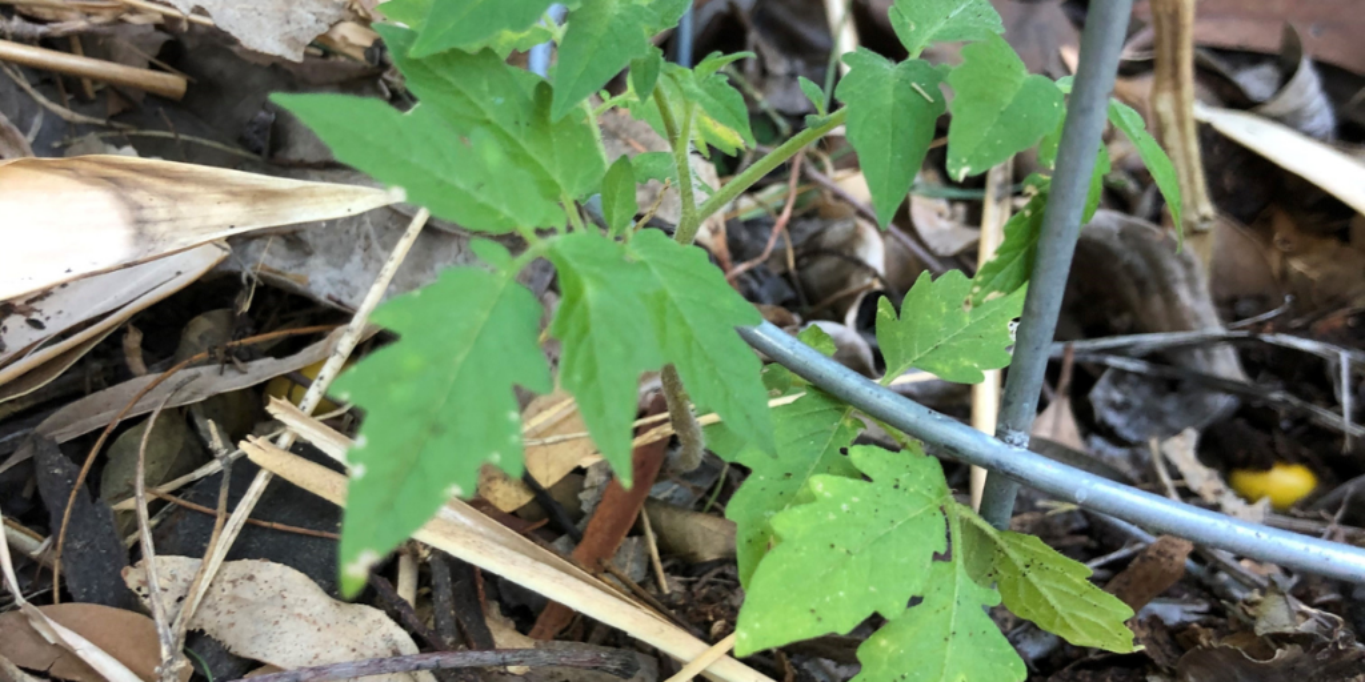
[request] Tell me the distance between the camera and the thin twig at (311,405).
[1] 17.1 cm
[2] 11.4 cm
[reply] 1
